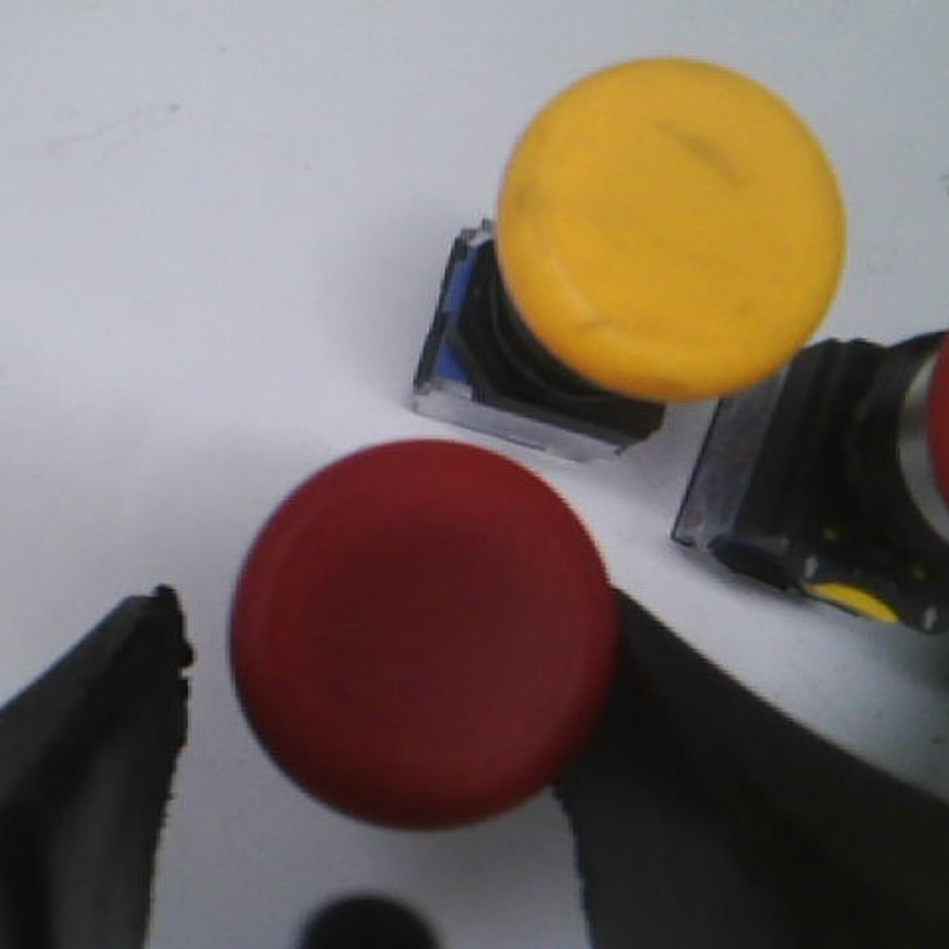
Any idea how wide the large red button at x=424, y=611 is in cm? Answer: That'd be about 3.9 cm.
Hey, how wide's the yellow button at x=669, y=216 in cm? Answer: About 3.8 cm, judging by the image.
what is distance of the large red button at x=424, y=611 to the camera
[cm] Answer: Maybe 9.7 cm.
